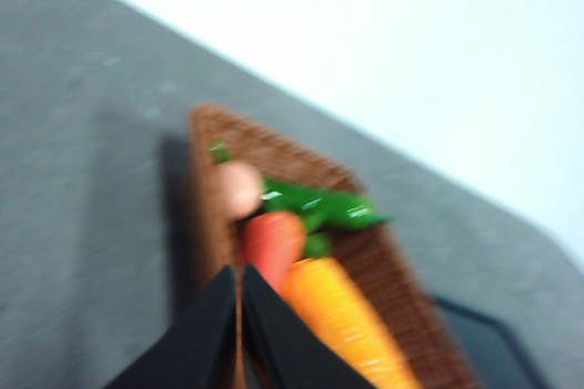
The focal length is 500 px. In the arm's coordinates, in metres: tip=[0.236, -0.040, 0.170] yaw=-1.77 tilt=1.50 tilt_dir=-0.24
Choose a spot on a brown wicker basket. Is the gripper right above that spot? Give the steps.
Brown wicker basket: pixel (369, 256)
Spot straight below the gripper: below the picture
Offset right in the picture ≈ 0.186 m
Offset up in the picture ≈ 0.253 m
Picture right, in the arm's axes = (cos(yaw), sin(yaw)) = (cos(-1.77), sin(-1.77)) = (-0.198, -0.980)
Picture up, in the arm's axes = (-sin(yaw), cos(yaw)) = (0.980, -0.198)
Move = offset right × picture right + offset up × picture up = 0.186 × (-0.198, -0.980) + 0.253 × (0.980, -0.198) = (0.211, -0.232) m
Goal = tip + move = (0.236, -0.040) + (0.211, -0.232) = (0.447, -0.272) m
Length of the move = √(0.211² + (-0.232)²) = 0.314 m
Lined up (within 0.02 m)? 0.314 ≥ 0.02, so no
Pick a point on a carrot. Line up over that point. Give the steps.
Carrot: pixel (273, 245)
Spot straight below the gripper: below the picture
Offset right in the picture ≈ 0.084 m
Offset up in the picture ≈ 0.192 m
Picture right, in the arm's axes = (cos(yaw), sin(yaw)) = (cos(-1.77), sin(-1.77)) = (-0.198, -0.980)
Picture up, in the arm's axes = (-sin(yaw), cos(yaw)) = (0.980, -0.198)
Move = offset right × picture right + offset up × picture up = 0.084 × (-0.198, -0.980) + 0.192 × (0.980, -0.198) = (0.172, -0.120) m
Goal = tip + move = (0.236, -0.040) + (0.172, -0.120) = (0.408, -0.160) m
Length of the move = √(0.172² + (-0.120)²) = 0.210 m
Lined up already (within 0.02 m)? 0.210 ≥ 0.02, so no
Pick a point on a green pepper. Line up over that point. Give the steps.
Green pepper: pixel (332, 207)
Spot straight below the gripper: below the picture
Offset right in the picture ≈ 0.143 m
Offset up in the picture ≈ 0.276 m
Picture right, in the arm's axes = (cos(yaw), sin(yaw)) = (cos(-1.77), sin(-1.77)) = (-0.198, -0.980)
Picture up, in the arm's axes = (-sin(yaw), cos(yaw)) = (0.980, -0.198)
Move = offset right × picture right + offset up × picture up = 0.143 × (-0.198, -0.980) + 0.276 × (0.980, -0.198) = (0.242, -0.195) m
Goal = tip + move = (0.236, -0.040) + (0.242, -0.195) = (0.478, -0.235) m
Length of the move = √(0.242² + (-0.195)²) = 0.311 m
Lined up already (within 0.02 m)? 0.311 ≥ 0.02, so no
